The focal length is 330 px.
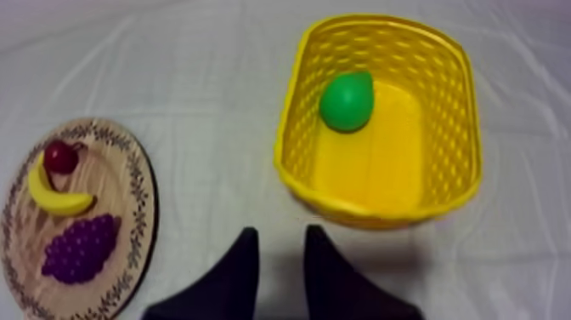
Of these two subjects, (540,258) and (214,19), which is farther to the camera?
(214,19)

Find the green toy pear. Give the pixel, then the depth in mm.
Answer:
[346,101], 355 mm

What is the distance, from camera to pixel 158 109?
0.426 m

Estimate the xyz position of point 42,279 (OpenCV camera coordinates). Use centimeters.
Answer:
(-34.5, 16.1, 33.3)

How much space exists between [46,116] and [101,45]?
0.160 m

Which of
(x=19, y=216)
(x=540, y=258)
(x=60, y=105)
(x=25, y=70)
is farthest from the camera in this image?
(x=25, y=70)

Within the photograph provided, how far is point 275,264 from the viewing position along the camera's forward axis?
338mm

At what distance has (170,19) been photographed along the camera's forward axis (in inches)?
19.59

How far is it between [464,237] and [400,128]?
0.152 metres

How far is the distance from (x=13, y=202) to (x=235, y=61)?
1.387 feet

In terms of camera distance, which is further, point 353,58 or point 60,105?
point 60,105

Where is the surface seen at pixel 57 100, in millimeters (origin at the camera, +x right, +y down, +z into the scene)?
(-409, -104, 454)

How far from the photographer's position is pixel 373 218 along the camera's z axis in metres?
0.250

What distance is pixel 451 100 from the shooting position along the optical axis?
1.081 feet

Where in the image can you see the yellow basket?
(383, 208)

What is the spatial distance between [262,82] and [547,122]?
0.418m

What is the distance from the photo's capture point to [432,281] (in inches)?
12.46

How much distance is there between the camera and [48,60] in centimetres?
49.9

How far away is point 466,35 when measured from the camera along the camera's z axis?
446 millimetres
